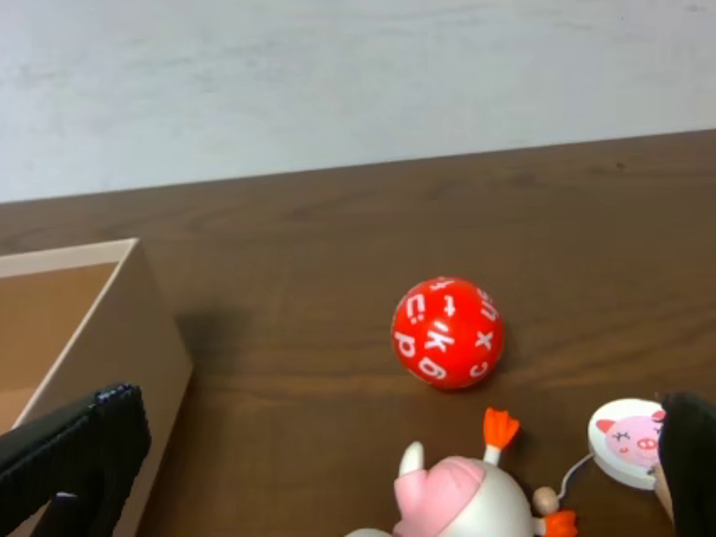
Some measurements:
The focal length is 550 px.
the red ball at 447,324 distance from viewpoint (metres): 0.284
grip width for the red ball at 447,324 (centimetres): 5.8
